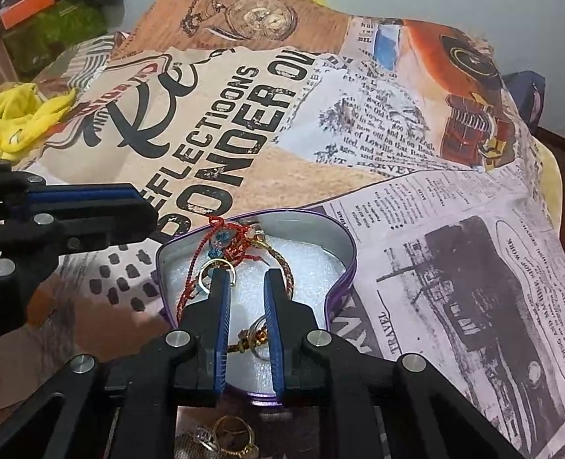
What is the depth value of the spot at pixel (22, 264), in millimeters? About 59 mm.
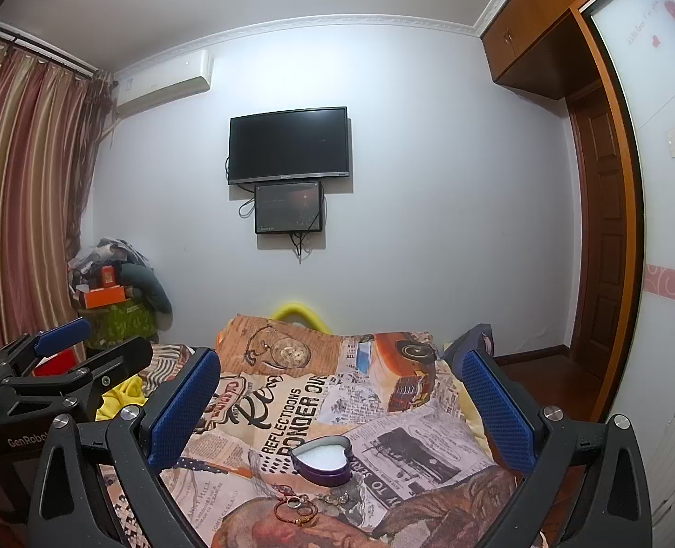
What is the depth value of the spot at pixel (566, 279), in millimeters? About 1676 mm.
